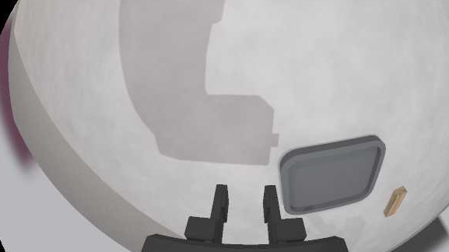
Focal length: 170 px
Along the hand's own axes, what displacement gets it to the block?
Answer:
26.4cm right / 9.8cm down / 3.2cm forward.
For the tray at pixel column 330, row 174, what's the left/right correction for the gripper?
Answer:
10.2cm right.
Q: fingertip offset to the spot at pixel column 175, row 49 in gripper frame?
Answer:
6.4cm left / 10.5cm up / 6.4cm forward.
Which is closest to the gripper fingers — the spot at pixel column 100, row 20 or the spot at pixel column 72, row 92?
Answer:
The spot at pixel column 100, row 20.
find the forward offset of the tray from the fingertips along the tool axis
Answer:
Approx. 5.2cm.
